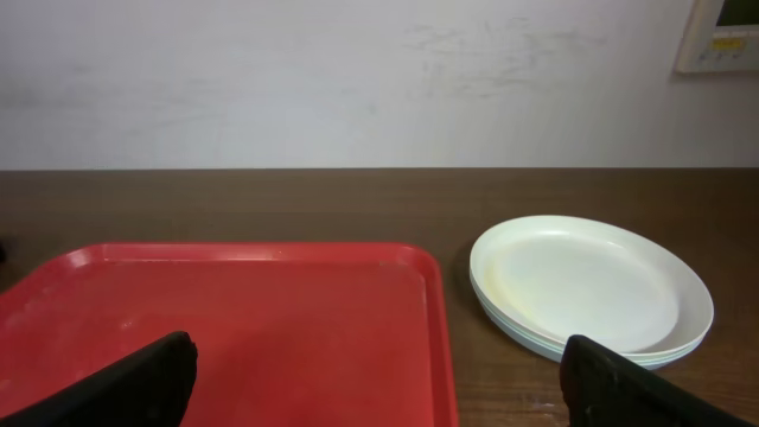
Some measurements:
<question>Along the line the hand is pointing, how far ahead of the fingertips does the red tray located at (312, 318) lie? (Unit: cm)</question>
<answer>19.6 cm in the pointing direction.</answer>
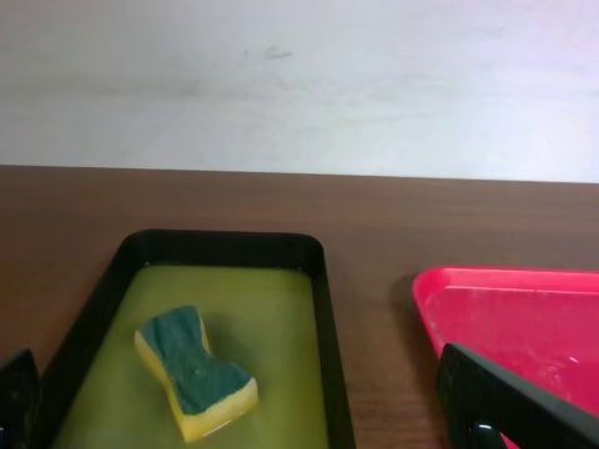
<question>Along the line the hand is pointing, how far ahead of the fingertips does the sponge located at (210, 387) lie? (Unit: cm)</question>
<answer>11.1 cm in the pointing direction.</answer>
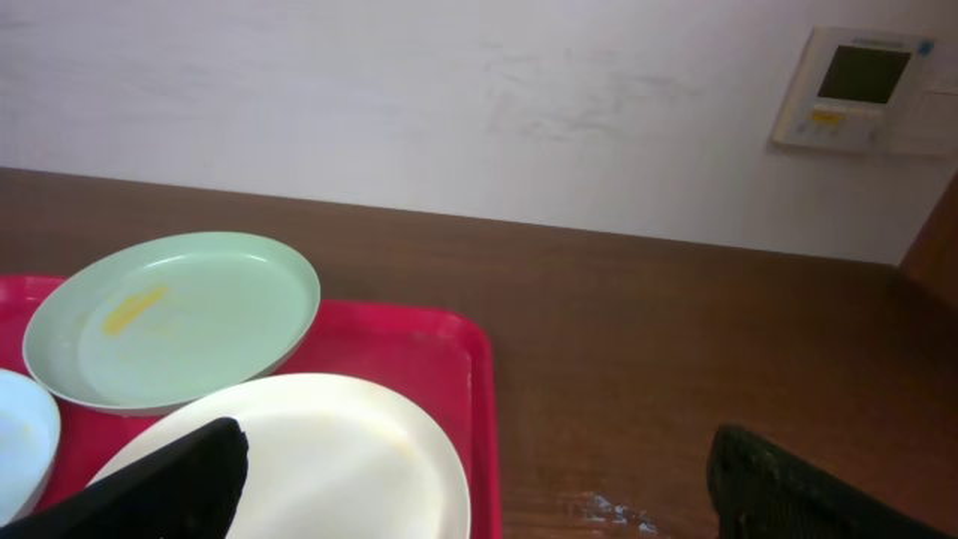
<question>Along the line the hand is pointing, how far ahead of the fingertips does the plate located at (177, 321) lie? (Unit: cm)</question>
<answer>23.9 cm in the pointing direction.</answer>
